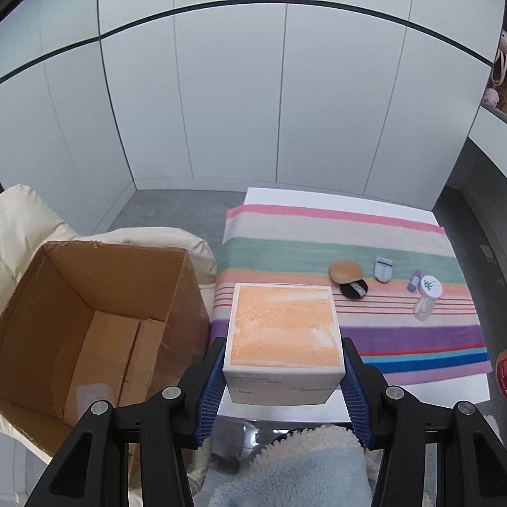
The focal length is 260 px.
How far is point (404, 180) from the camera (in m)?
1.14
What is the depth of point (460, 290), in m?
0.49
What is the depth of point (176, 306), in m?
0.26
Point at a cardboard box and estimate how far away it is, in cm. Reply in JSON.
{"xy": [283, 352], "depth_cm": 10.2}
